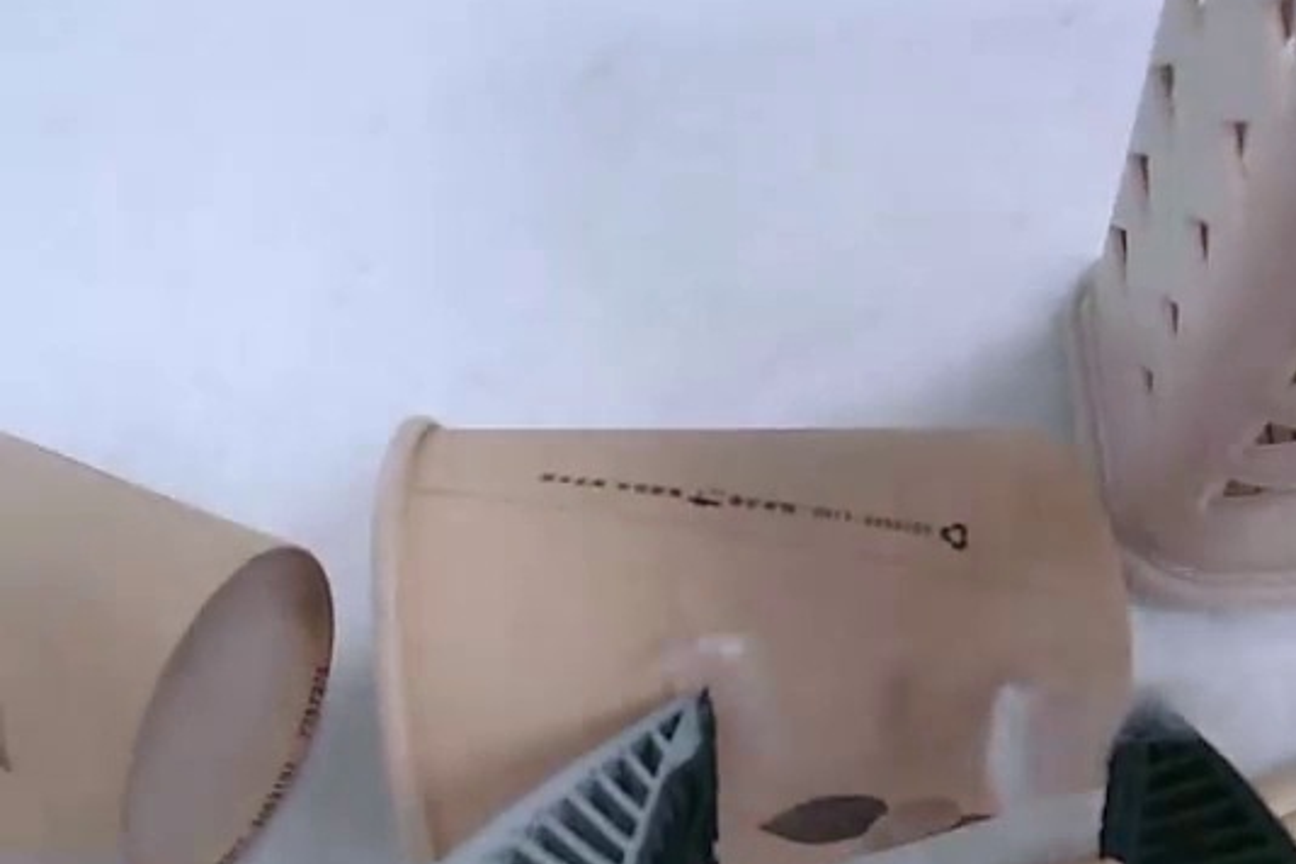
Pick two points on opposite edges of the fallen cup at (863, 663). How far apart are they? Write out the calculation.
Actual size ≈ 8.4 cm
Edges: (380, 657), (1130, 667)
Size in pixels = √((1130 - 380)² + (667 - 657)²) = 750 px
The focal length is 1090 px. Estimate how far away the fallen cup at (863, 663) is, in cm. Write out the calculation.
Depth = focal length × actual size / size in pixels = 1090 × 8.4 / 750 = 12.2 cm
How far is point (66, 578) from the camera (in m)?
0.14
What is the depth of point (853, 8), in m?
0.24
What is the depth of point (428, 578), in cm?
11.7
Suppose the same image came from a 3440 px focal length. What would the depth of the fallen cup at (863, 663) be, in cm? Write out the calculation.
Depth = focal length × actual size / size in pixels = 3440 × 8.4 / 750 = 38.5 cm
